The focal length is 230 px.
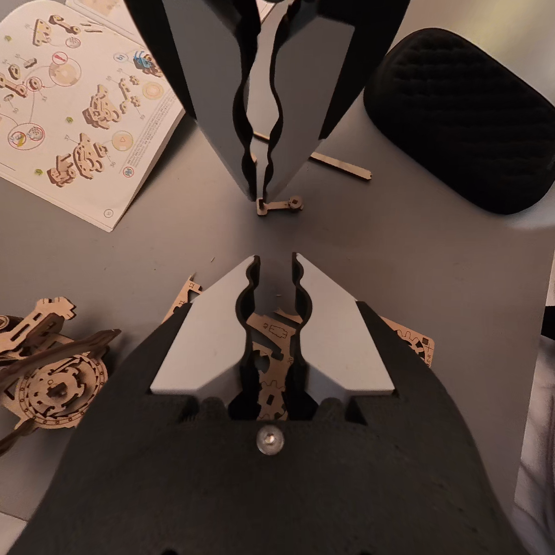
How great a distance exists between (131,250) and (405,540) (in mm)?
190

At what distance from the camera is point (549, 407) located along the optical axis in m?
0.175

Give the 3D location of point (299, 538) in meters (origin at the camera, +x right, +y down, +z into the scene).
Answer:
(0.004, 0.043, 0.038)

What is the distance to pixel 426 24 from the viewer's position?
0.241 meters

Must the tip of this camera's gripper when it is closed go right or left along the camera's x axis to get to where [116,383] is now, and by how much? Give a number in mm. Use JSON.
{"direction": "left", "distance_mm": 45}

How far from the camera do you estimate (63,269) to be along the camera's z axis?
0.520 feet

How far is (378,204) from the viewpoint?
0.196m

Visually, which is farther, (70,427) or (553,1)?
(553,1)

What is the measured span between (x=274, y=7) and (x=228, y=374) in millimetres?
325

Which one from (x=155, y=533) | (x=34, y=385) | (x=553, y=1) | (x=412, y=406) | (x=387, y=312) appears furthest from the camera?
(x=553, y=1)

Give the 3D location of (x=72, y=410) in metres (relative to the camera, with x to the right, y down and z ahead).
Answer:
(-0.117, 0.076, 0.133)

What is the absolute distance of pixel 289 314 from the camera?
17.1cm

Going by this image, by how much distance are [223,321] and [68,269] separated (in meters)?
0.145

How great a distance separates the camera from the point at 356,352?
0.074 metres

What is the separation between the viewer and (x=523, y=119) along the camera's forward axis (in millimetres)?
205

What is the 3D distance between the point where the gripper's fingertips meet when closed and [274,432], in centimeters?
11.2

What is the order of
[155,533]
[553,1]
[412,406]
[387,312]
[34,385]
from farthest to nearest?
[553,1]
[387,312]
[34,385]
[412,406]
[155,533]

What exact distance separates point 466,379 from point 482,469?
16.6 centimetres

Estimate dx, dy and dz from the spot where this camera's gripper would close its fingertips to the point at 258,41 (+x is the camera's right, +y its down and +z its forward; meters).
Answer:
(-0.017, -0.202, 0.061)

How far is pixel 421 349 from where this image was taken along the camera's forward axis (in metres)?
0.168

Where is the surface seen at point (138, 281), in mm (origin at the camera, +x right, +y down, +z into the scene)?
(-97, 3, 163)

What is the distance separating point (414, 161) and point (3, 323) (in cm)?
31.0

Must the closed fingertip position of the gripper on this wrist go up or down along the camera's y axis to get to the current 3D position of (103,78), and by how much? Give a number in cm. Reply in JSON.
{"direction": "up", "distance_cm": 13.3}

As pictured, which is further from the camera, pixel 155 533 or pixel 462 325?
pixel 462 325

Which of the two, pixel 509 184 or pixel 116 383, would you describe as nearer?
pixel 116 383

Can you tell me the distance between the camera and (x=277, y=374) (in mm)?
154

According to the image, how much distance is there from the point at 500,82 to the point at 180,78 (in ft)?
0.929
